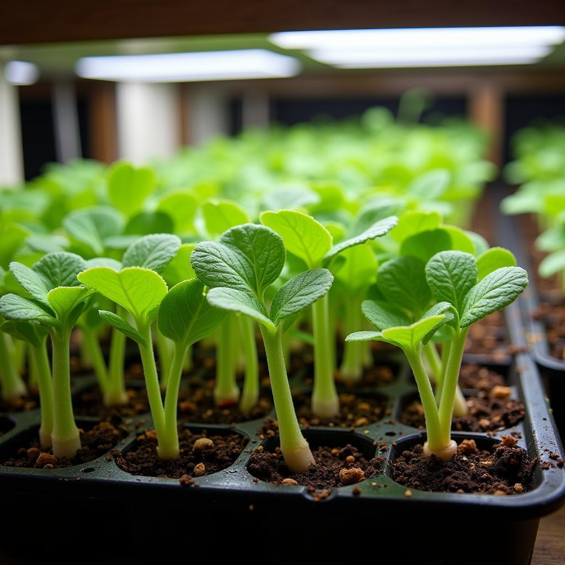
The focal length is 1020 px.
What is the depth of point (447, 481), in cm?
30.1
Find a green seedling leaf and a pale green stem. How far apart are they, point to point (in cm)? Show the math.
Green seedling leaf: at (127, 288), depth ~ 29.9 cm
Pale green stem: at (284, 405), depth ~ 30.9 cm
Offset across the image ~ 5.8 cm
Depth offset = 30.9 - 29.9 = 1.0 cm
Distance = sqrt(offset across the image**2 + depth offset**2) = sqrt(5.8**2 + 1.0**2) = 5.9 cm
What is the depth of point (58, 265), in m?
0.322
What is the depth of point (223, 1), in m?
0.345
